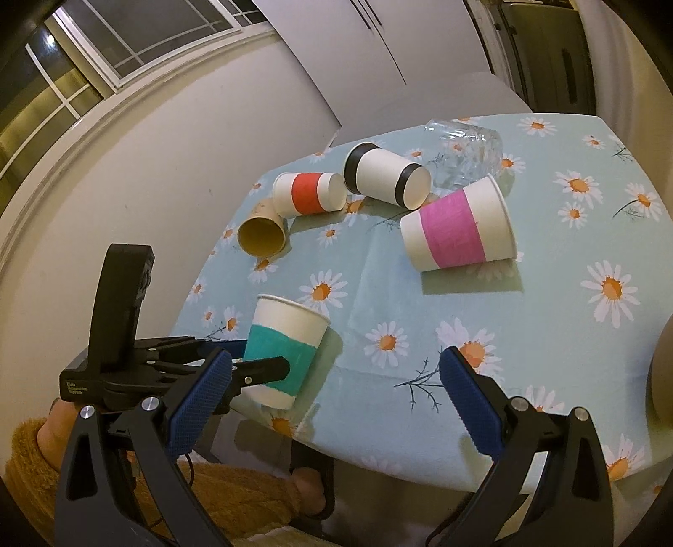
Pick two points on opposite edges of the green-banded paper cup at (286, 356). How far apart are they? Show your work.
Real size ≈ 5.8 cm
Edges: (247, 339), (309, 366)
Apparent size = √((309 - 247)² + (366 - 339)²) = 68 px
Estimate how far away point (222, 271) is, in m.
0.445
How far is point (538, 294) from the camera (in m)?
0.166
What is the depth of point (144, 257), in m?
0.124
